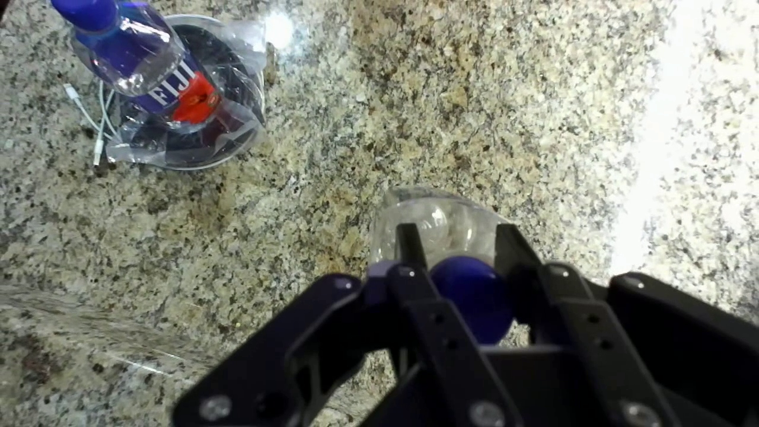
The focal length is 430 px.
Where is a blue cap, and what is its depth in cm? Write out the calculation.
Position in the image: (467, 282)
Endpoints: (448, 257), (507, 331)
Apparent span = sqrt((507 - 448)^2 + (331 - 257)^2) = 95 px
Real span ≈ 3.1 cm
Depth = focal length * real span / apparent span = 430 * 3.1 / 95 = 14.0 cm
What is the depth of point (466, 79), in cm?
45.8
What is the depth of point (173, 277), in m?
0.42
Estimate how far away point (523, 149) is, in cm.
45.3
